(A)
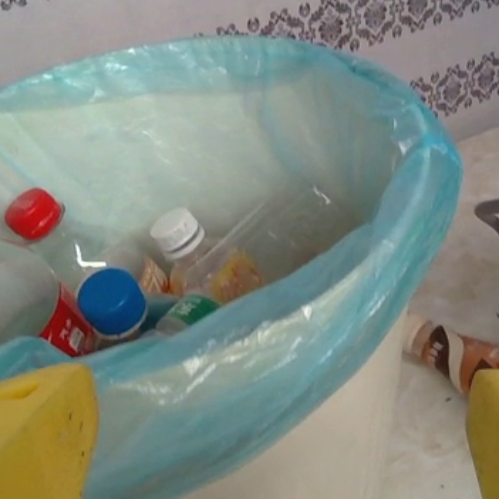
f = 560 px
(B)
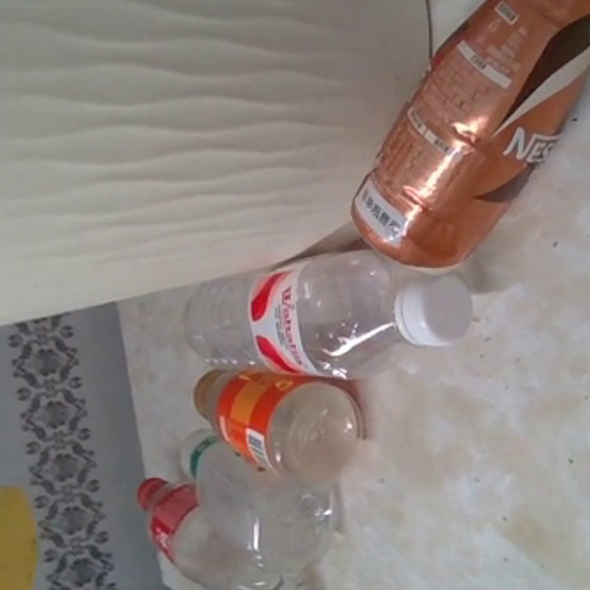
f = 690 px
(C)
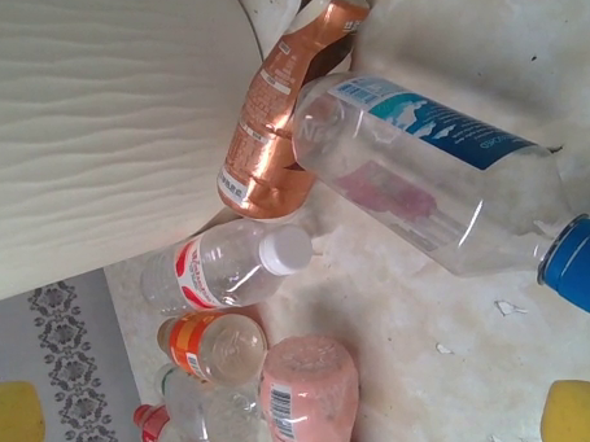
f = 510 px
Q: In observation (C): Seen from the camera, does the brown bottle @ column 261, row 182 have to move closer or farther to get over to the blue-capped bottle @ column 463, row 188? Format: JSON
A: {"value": "closer"}
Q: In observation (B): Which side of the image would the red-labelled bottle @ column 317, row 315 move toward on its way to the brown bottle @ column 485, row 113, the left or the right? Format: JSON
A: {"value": "right"}
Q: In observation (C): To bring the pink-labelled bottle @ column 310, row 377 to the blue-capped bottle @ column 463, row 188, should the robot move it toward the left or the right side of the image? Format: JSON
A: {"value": "right"}
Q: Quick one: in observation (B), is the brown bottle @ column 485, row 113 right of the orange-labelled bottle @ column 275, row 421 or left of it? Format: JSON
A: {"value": "right"}
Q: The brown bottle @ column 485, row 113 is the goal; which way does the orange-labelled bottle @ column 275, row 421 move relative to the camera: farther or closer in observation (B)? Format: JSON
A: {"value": "closer"}
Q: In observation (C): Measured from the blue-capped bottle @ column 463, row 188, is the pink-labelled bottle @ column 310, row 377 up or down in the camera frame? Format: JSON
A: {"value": "down"}
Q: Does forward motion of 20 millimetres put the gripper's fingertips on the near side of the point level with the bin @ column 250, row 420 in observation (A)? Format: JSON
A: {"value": true}
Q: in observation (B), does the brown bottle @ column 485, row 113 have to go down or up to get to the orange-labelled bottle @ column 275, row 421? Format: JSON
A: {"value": "down"}
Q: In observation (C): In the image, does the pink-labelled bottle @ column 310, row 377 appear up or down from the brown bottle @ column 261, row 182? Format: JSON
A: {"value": "down"}
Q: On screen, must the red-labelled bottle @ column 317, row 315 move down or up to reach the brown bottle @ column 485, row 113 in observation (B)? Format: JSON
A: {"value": "up"}
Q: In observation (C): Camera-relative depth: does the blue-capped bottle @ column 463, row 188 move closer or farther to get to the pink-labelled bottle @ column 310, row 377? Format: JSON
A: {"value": "farther"}
